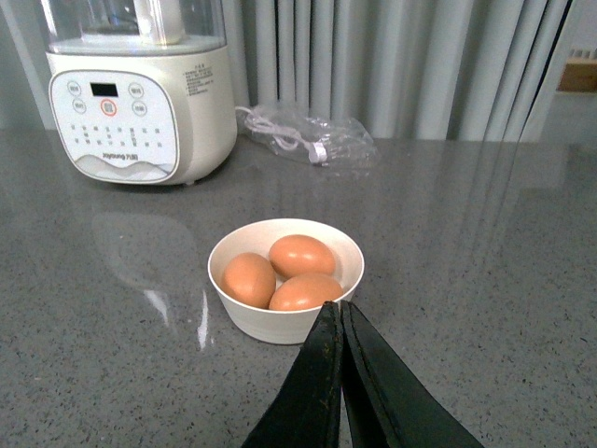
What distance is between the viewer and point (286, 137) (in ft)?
1.985

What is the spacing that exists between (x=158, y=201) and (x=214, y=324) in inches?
9.28

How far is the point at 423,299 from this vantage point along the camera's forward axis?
31.5 centimetres

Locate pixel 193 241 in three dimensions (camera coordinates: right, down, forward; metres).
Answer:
(-0.111, 0.013, 0.390)

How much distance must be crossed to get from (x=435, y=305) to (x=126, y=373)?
0.788 feet

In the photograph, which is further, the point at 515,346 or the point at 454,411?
the point at 515,346

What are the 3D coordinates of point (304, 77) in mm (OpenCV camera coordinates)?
(9, -264, 645)

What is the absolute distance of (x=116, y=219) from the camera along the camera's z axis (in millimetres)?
427

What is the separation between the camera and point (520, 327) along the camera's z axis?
0.944 feet

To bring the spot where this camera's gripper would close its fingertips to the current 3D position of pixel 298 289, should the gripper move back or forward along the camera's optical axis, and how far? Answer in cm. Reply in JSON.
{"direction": "forward", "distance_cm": 15.9}

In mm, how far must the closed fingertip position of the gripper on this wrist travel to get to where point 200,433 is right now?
164

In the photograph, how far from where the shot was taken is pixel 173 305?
12.08 inches

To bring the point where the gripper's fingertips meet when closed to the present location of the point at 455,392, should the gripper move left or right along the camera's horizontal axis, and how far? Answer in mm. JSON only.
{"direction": "right", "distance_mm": 94}

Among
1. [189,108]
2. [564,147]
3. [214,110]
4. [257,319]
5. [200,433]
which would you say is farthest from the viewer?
[564,147]

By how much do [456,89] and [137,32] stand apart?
0.520 metres

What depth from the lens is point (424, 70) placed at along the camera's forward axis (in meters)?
0.646

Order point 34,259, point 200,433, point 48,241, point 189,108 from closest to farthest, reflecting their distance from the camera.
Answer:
1. point 200,433
2. point 34,259
3. point 48,241
4. point 189,108

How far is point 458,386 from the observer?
9.54 inches

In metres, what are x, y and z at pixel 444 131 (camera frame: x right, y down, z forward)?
(0.269, -0.181, 0.686)

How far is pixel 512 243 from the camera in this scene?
0.390 metres

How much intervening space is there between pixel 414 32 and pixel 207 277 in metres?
0.537

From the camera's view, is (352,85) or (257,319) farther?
(352,85)

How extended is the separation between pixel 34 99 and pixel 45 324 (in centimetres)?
60.3

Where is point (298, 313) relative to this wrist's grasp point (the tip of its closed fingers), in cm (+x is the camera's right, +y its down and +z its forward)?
(-0.8, 3.1, 13.6)

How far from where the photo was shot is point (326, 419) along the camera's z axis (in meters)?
0.061

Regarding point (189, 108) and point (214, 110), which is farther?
point (214, 110)

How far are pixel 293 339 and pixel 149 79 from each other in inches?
12.36
